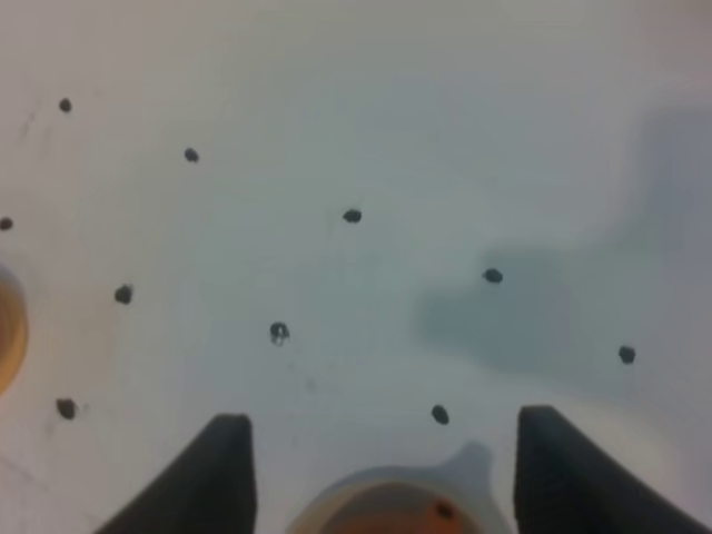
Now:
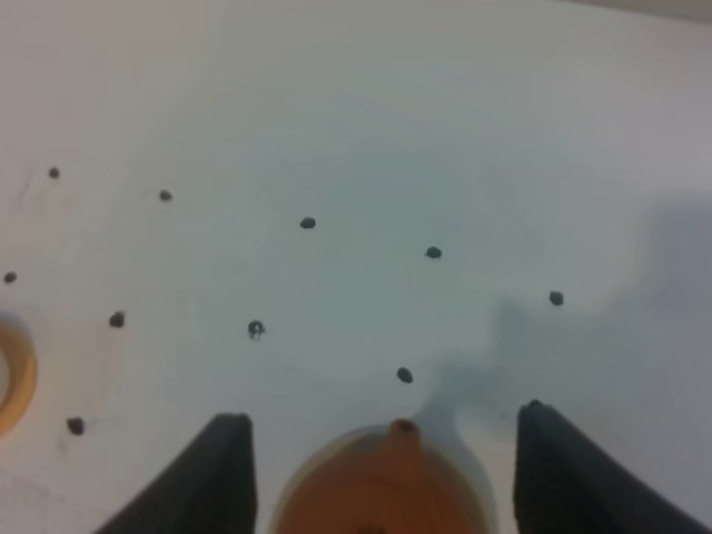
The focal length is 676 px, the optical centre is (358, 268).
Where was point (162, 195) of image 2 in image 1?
[188, 154]
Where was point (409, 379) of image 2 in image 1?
[445, 420]
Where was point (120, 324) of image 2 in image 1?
[127, 300]
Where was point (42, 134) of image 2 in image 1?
[57, 53]
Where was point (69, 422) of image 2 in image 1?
[59, 402]
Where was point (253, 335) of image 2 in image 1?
[274, 338]
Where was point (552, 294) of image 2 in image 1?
[623, 349]
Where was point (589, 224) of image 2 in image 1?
[678, 271]
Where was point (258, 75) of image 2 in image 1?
[317, 19]
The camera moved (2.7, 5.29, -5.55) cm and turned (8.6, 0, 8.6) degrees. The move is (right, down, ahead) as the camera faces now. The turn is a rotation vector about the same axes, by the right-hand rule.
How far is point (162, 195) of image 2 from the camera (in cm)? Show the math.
Same point in image 1: (188, 154)
Lens distortion: small
Without the rotation = (188, 154) rotated by (-8.6, 0, -8.6) degrees = (182, 282)
Disparity in y = 282 - 195 = 87 px
Pixels from centre = 282 - 268 = 14 px
Depth = (focal length * move down - pixels from centre * move ahead) / disparity = (676 * 5.29 - 14 * (-5.55)) / 87 = (3576.04 - (-77.7)) / 87 = 3653.74 / 87 = 42.0 cm
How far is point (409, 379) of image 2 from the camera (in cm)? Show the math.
Same point in image 1: (445, 420)
Lens distortion: small
Without the rotation = (445, 420) rotated by (-8.6, 0, -8.6) degrees = (480, 515)
Disparity in y = 515 - 379 = 136 px
Pixels from centre = 515 - 268 = 247 px
Depth = (focal length * move down - pixels from centre * move ahead) / disparity = (676 * 5.29 - 247 * (-5.55)) / 136 = (3576.04 - (-1370.85)) / 136 = 4946.89 / 136 = 36.4 cm
